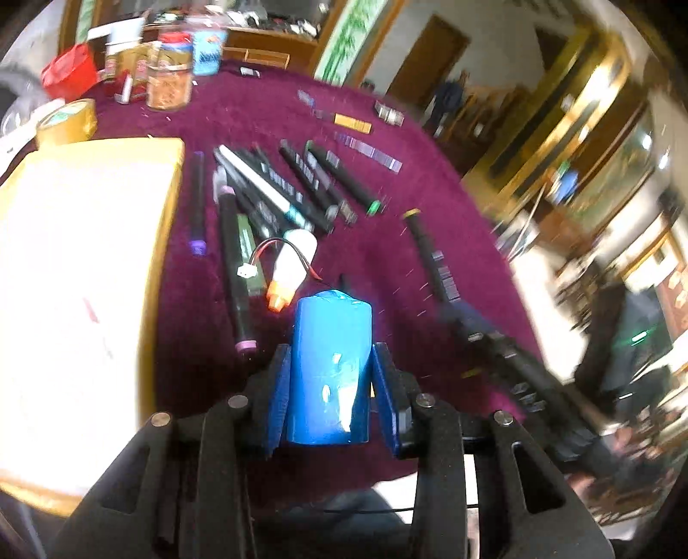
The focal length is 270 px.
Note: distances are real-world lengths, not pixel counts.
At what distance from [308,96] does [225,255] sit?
0.508m

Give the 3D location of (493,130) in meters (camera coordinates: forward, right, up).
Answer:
(2.558, 2.116, 1.977)

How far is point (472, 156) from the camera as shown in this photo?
246.5 centimetres

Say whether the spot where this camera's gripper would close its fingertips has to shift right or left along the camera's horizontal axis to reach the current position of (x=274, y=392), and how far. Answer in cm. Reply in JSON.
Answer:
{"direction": "left", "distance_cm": 1.9}

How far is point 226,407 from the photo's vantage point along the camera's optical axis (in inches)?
2.81

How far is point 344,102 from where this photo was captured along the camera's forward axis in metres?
0.566

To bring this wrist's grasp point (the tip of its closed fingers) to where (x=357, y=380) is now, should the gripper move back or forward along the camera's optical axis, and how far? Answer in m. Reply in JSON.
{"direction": "back", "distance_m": 0.025}

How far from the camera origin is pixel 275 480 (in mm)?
134

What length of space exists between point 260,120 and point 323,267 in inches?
11.79

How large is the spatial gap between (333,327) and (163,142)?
0.257 m

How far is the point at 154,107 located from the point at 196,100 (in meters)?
0.085

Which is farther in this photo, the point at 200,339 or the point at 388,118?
the point at 388,118

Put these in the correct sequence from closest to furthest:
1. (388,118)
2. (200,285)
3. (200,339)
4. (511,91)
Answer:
(200,339)
(200,285)
(388,118)
(511,91)

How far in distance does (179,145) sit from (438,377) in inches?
13.57

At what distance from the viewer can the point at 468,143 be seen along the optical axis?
2.665 meters

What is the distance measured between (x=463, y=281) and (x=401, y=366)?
0.566 ft

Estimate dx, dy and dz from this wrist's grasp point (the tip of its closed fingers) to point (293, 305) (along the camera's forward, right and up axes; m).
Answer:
(0.083, -0.030, 0.016)

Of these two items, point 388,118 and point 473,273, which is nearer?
point 473,273

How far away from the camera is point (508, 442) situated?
2.07 inches

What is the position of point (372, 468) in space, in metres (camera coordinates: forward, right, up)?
(0.161, 0.031, -0.138)

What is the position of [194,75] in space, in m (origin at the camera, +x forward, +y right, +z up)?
(0.364, -0.281, 0.424)

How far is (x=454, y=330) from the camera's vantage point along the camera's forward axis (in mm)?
170

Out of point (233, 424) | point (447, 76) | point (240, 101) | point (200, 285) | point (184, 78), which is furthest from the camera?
point (447, 76)

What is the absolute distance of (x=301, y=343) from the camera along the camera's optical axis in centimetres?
11.0

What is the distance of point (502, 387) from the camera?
0.113 metres

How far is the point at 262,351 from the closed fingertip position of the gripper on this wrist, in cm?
7.3

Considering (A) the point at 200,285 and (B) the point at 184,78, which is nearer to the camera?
(A) the point at 200,285
